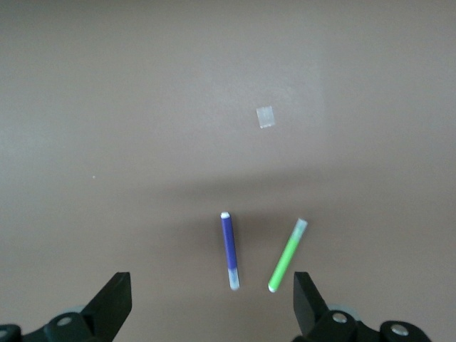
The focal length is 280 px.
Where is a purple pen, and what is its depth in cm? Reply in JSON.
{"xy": [226, 226], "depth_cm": 45.7}
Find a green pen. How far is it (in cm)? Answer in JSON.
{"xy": [293, 241], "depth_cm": 45.3}
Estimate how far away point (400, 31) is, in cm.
40.8
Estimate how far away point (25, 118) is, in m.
0.462
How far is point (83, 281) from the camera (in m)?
0.496
